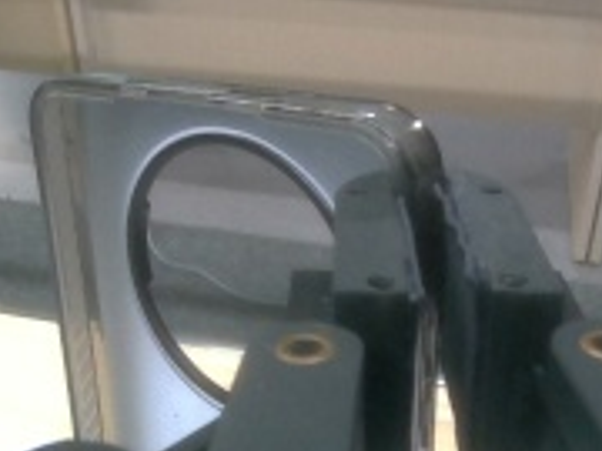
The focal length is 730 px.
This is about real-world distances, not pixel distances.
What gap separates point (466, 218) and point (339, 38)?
145.9 cm

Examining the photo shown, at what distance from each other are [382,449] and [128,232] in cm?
10.9

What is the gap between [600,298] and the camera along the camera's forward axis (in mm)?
1472

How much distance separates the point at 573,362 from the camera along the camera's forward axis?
67 mm

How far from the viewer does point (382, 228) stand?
9.3cm

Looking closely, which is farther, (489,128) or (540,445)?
(489,128)

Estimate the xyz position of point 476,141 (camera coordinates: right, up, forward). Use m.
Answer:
(0.524, 0.249, 2.116)

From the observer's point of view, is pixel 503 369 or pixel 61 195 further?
pixel 61 195

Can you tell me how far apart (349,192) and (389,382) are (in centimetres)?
3.8

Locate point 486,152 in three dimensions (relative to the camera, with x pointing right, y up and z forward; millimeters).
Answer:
(539, 213, 2059)

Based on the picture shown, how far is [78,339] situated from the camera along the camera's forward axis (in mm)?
188

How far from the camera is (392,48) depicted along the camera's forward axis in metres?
1.48

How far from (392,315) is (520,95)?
1.47 meters

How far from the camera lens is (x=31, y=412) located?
39.2 cm

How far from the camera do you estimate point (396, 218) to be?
9.5cm

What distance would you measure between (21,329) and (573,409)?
0.43 metres

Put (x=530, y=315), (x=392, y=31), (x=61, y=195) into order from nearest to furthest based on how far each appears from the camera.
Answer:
1. (x=530, y=315)
2. (x=61, y=195)
3. (x=392, y=31)

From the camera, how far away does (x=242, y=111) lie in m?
0.15

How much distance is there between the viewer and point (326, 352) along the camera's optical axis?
0.07 m

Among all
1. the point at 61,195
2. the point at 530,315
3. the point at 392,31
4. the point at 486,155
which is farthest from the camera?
the point at 486,155

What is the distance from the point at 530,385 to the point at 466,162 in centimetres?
199.5

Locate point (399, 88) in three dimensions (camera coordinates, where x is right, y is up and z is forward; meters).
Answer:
(0.212, 0.293, 1.524)

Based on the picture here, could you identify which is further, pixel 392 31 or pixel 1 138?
pixel 1 138
